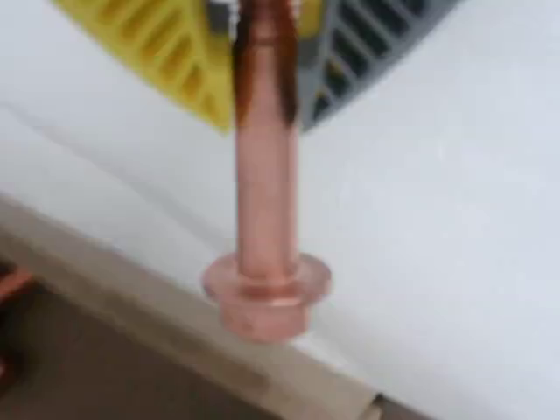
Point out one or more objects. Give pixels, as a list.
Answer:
- white sheet (455,220)

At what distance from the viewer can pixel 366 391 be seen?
21.7cm
